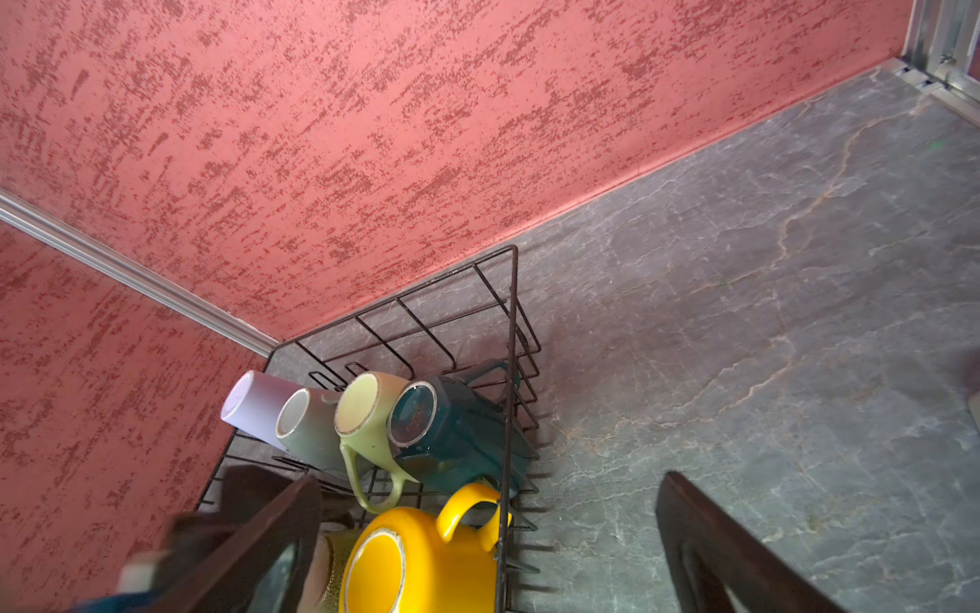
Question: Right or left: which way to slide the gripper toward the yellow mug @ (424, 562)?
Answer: Left.

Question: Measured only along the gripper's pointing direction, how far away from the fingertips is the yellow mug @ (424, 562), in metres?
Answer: 0.058 m.

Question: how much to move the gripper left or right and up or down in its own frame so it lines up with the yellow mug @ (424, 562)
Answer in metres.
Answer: Left 0.038 m, down 0.140 m.

